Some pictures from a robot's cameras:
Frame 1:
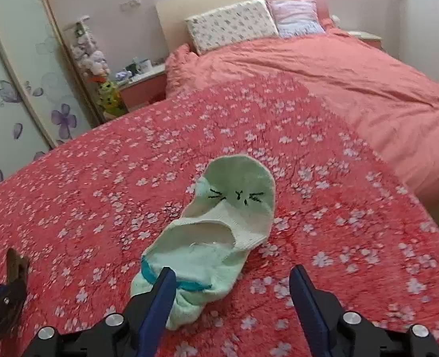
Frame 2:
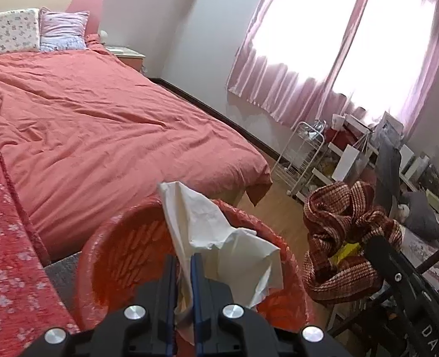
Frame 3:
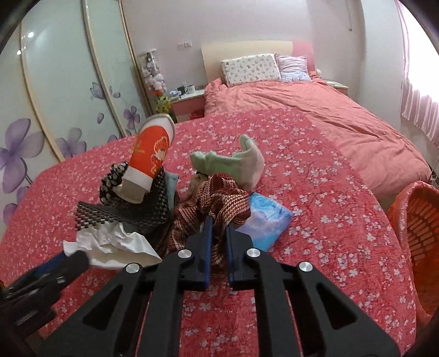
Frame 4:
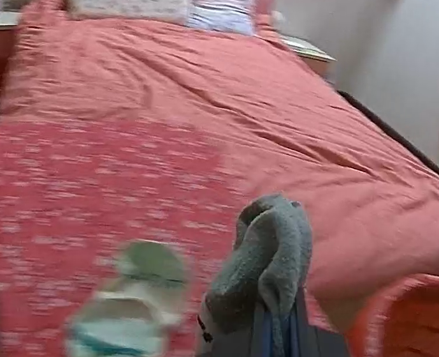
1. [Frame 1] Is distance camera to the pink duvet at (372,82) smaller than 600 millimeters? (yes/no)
No
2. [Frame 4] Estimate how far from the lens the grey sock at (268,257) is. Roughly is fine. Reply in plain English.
Depth: 119 millimeters.
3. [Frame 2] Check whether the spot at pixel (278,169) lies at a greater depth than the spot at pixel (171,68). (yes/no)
No
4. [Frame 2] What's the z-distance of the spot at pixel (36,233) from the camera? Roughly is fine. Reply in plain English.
Roughly 447 millimeters from the viewpoint.
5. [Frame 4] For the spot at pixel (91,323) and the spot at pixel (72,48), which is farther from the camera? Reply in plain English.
The more distant is the spot at pixel (72,48).
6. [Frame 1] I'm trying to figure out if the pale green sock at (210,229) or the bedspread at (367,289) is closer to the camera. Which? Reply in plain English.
That would be the bedspread.
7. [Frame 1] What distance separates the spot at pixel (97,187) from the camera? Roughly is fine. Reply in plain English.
I'd say 257 millimeters.
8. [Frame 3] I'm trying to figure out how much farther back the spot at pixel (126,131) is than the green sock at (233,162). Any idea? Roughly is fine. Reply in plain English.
The spot at pixel (126,131) sits 1354 millimeters further back.
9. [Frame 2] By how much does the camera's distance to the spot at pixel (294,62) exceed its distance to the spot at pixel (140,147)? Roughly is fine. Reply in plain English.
Around 1296 millimeters, I think.
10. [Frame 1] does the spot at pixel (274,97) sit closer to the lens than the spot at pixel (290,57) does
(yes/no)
Yes
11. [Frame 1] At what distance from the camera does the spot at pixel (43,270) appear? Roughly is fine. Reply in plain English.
184 millimeters, roughly.
